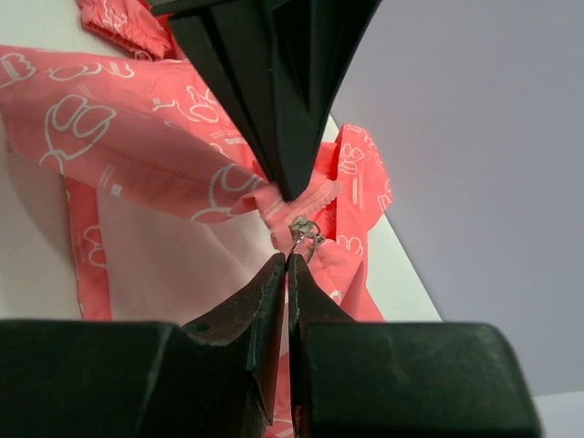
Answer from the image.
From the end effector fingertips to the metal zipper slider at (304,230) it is 2 cm.
